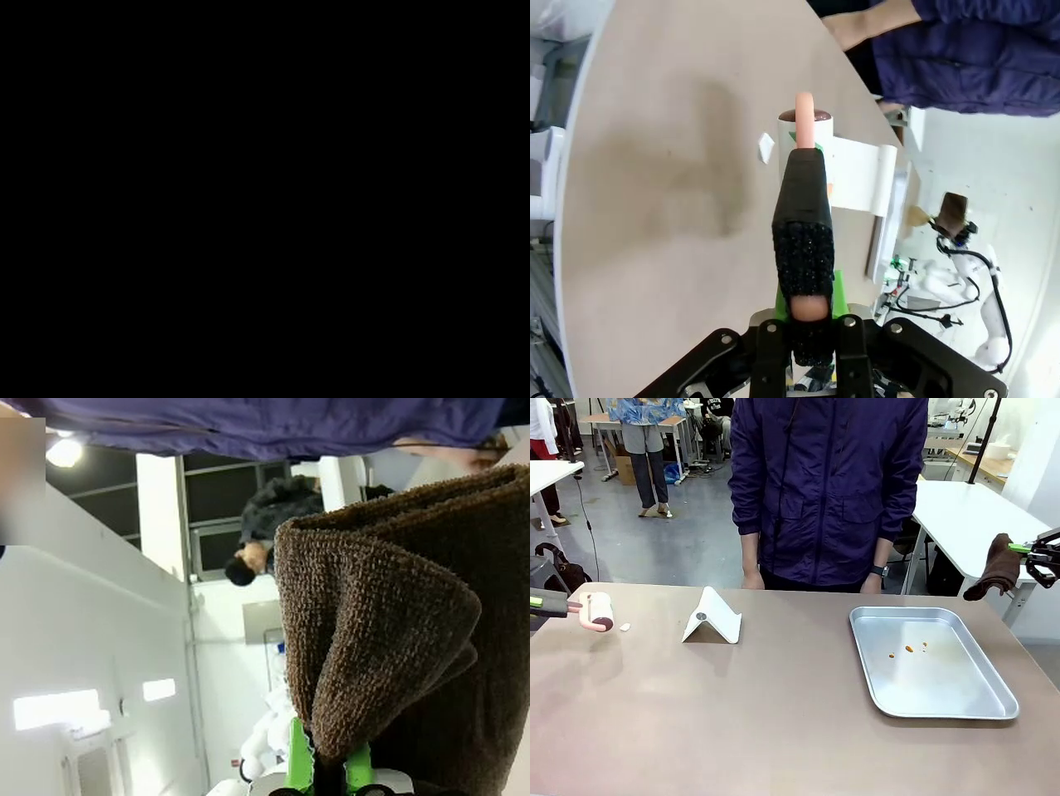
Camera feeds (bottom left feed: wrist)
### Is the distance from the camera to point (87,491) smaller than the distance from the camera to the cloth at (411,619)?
No.

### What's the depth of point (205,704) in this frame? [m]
Point (205,704) appears at a camera distance of 6.14 metres.

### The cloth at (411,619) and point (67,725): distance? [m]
The cloth at (411,619) and point (67,725) are 3.04 metres apart.

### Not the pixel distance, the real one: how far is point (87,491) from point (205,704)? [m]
The real-world distance between point (87,491) and point (205,704) is approximately 3.53 metres.

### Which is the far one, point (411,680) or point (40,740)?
Of point (411,680) and point (40,740), the camera is farther from point (40,740).

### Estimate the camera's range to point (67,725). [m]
Relative to the camera, point (67,725) sits at a depth of 2.74 metres.

